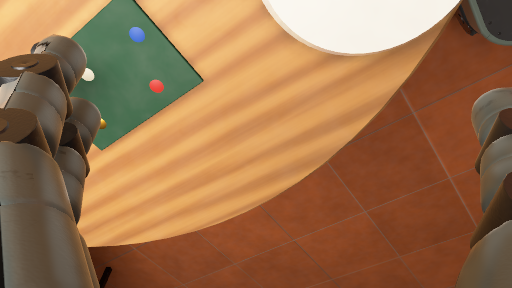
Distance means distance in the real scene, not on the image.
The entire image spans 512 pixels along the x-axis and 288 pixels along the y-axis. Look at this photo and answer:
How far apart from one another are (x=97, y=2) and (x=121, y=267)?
198.3 centimetres

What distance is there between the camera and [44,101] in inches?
3.44

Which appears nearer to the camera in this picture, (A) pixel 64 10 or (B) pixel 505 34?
(A) pixel 64 10

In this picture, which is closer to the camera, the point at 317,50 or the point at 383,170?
the point at 317,50

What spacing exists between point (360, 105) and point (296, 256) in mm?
1571

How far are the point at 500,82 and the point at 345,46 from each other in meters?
1.133

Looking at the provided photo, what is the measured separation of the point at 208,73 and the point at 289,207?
1.303 m

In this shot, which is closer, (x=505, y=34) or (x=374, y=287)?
(x=505, y=34)

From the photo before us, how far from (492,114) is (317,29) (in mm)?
379

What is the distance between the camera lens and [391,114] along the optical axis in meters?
1.413

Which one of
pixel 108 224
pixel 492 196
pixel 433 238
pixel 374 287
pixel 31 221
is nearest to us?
pixel 31 221

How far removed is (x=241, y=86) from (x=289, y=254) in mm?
1589

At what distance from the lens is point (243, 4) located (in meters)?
0.478

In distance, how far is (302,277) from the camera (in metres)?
2.084

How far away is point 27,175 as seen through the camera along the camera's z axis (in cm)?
6.2

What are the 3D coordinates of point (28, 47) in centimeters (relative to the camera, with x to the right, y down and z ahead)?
(-33.6, -14.2, 53.5)

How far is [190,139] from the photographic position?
61.5cm

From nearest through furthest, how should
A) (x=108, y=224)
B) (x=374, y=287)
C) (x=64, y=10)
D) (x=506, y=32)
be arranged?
(x=64, y=10), (x=108, y=224), (x=506, y=32), (x=374, y=287)

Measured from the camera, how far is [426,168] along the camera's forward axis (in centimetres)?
155.8

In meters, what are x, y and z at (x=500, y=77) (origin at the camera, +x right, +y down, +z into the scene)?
(0.873, -0.238, 1.295)

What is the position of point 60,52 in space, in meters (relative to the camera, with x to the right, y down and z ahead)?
(-0.059, -0.028, 0.110)

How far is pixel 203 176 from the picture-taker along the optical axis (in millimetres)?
663

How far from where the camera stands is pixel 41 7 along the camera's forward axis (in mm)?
498
